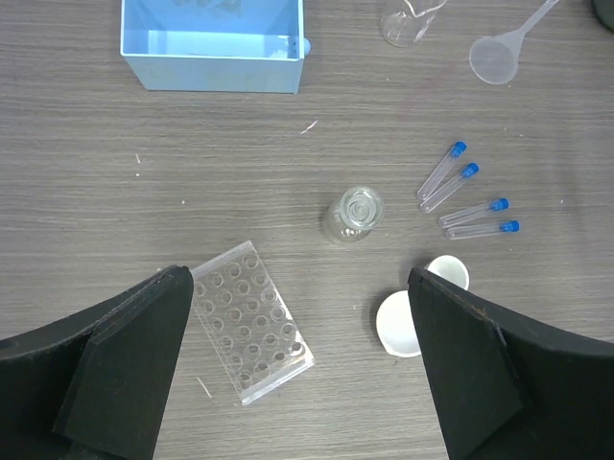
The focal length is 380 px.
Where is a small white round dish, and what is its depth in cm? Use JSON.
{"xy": [393, 321], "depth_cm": 38.0}
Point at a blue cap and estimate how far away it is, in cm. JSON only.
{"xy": [512, 225], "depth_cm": 41.6}
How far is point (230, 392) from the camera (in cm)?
36.8
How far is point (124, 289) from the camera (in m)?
0.372
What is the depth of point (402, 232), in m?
0.413
